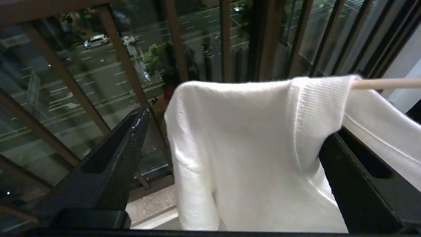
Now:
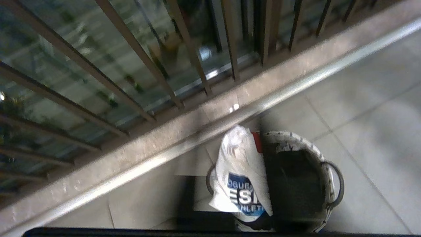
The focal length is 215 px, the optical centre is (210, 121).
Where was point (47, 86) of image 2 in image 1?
[74, 150]
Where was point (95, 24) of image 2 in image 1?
[131, 108]
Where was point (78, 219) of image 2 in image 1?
out of view
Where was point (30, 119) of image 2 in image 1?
[46, 177]
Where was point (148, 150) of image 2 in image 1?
[142, 216]
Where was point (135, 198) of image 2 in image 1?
out of view
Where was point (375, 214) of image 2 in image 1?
out of view
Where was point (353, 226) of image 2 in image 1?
out of view
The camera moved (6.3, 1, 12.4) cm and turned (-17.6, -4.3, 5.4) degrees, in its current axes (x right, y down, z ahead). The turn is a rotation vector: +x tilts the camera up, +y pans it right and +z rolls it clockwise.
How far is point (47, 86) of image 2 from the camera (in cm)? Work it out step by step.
In image 1: (74, 150)
Lens distortion: small
Without the rotation = (74, 150) rotated by (17.6, 4.3, -5.4) degrees = (96, 95)
Disparity in x = 96 − 47 = 49 px
Pixels from centre = 96 − 210 = -114 px
Depth = (focal length × move right − pixels from centre × move ahead) ÷ disparity = (215 × 6.3 − (-114) × 12.4) ÷ 49 = (1354.5 − (-1413.6)) ÷ 49 = 2768.1 ÷ 49 = 56.5 cm
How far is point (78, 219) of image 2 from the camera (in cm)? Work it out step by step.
In image 1: out of view, so can't triangulate
Estimated depth ≈ 111.3 cm
